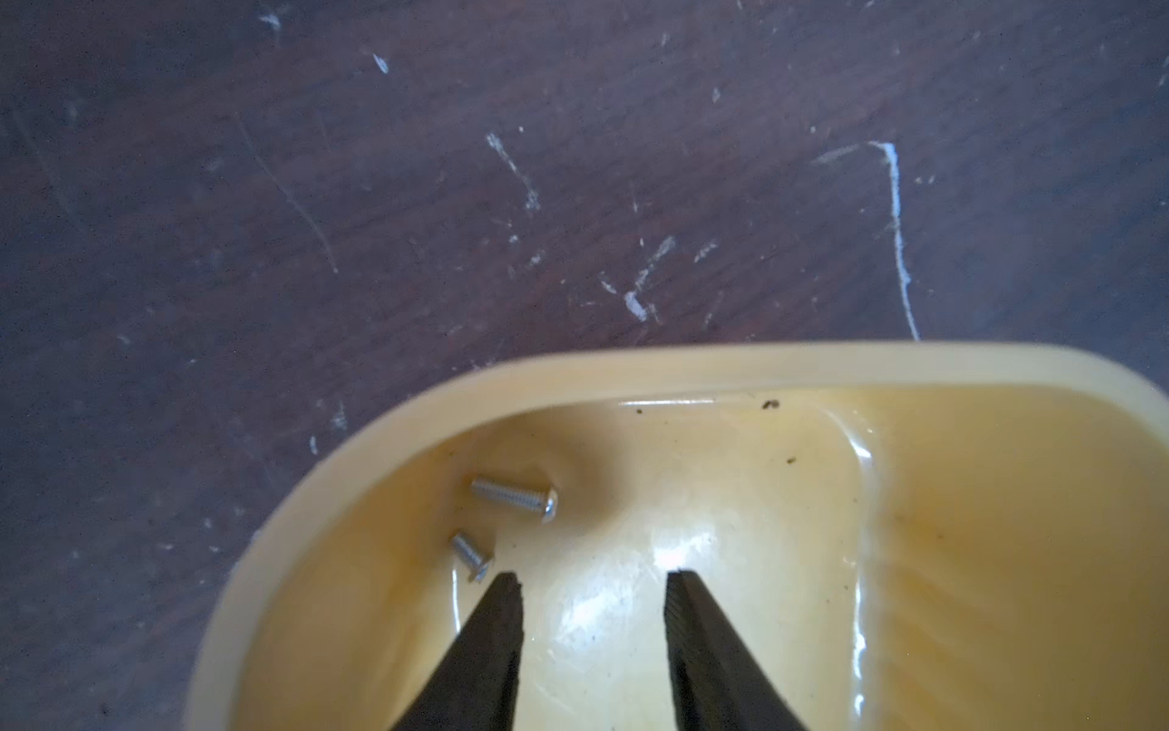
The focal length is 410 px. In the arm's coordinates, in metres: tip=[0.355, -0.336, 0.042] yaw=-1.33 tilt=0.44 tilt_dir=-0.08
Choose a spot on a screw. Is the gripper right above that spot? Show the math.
Screw: at (537, 501)
Where the gripper would land: (576, 539)
Offset right in the image ≈ -0.011 m
Offset up in the image ≈ 0.011 m
Image right, in the arm's axes = (cos(yaw), sin(yaw)) = (cos(-1.33), sin(-1.33)) = (0.238, -0.971)
Image up, in the arm's axes = (-sin(yaw), cos(yaw)) = (0.971, 0.238)
Move = offset right × image right + offset up × image up = -0.011 × (0.238, -0.971) + 0.011 × (0.971, 0.238) = (0.008, 0.013) m
New position = tip + move = (0.355, -0.336) + (0.008, 0.013) = (0.363, -0.323) m
Distance to move = √(0.008² + 0.013²) = 0.015 m
Lined up (within 0.02 m)? 0.015 < 0.02, so yes
